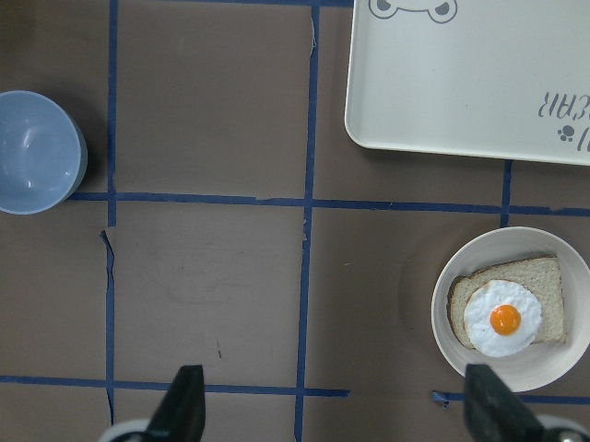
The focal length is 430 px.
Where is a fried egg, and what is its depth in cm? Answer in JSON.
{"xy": [502, 318], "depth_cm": 49.7}
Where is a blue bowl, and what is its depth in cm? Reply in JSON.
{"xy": [43, 156], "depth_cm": 51.0}
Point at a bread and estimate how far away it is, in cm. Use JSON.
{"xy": [537, 275], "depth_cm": 50.6}
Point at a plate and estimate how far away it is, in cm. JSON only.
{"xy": [531, 368], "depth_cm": 52.0}
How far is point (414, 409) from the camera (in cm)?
53.9
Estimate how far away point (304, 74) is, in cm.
51.1
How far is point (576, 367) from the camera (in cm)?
53.6
